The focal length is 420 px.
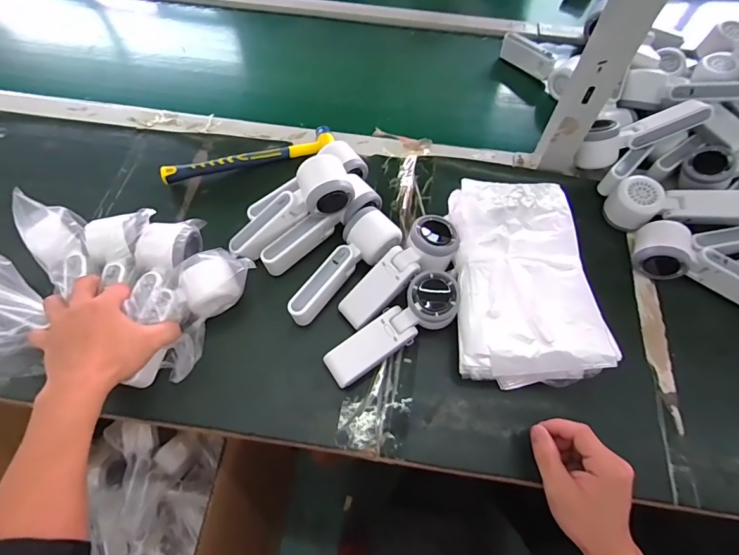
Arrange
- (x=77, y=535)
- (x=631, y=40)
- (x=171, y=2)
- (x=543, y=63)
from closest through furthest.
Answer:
(x=77, y=535), (x=631, y=40), (x=543, y=63), (x=171, y=2)

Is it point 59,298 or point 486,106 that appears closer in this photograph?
point 59,298

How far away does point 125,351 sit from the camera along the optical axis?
0.41 m

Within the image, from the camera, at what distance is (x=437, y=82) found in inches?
27.18

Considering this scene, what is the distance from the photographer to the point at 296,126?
25.96 inches

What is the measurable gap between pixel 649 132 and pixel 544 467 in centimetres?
45.9

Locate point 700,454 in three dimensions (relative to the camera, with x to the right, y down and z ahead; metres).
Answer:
(0.345, 0.184, 0.440)

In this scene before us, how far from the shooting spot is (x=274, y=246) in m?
0.51

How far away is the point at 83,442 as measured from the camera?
36.6cm

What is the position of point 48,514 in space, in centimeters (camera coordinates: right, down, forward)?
(-24.4, 17.9, 33.0)

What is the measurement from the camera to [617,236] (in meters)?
0.57

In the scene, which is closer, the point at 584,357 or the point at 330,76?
the point at 584,357

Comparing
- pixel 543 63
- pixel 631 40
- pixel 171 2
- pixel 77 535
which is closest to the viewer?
pixel 77 535

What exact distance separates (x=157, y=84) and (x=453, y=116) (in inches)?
19.42

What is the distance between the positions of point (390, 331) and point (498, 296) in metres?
0.12

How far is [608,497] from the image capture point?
37.6cm

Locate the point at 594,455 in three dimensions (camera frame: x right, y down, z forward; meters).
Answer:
(0.204, 0.161, 0.384)

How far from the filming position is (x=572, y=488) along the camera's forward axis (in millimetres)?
383

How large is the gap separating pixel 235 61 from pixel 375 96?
257mm

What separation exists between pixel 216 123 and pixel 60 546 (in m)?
0.55

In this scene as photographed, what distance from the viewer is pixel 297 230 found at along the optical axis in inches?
20.19

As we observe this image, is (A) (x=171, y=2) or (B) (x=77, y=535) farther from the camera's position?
(A) (x=171, y=2)

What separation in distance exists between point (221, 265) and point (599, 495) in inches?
16.82
